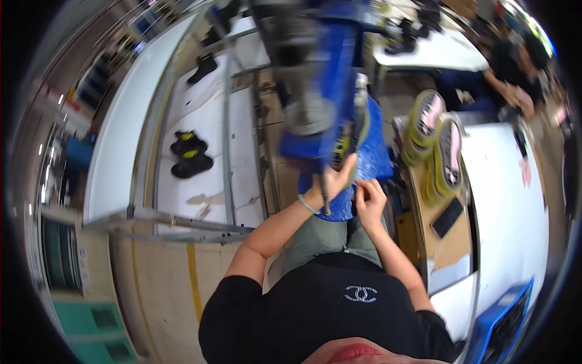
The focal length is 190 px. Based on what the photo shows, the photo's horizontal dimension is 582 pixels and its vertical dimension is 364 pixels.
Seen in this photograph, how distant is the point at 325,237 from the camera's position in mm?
546

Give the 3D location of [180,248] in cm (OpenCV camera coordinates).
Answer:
(-100.8, 67.7, 131.8)

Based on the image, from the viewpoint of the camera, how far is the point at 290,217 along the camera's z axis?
393 mm

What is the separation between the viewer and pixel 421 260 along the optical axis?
49.3 cm

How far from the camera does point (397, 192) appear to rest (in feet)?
3.643

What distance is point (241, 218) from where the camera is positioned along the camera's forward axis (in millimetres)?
1044

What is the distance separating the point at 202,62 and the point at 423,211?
1.381 meters

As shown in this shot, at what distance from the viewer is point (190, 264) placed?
4.419 feet

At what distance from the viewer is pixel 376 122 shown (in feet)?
1.691

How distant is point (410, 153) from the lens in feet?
1.734

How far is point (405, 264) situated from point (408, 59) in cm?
99.3

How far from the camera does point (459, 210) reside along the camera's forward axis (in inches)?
18.15

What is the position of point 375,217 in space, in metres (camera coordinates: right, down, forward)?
(0.183, 0.102, 0.382)

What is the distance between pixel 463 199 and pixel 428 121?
0.329 metres

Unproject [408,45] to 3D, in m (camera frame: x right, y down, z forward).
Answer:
(0.644, -0.713, 0.715)
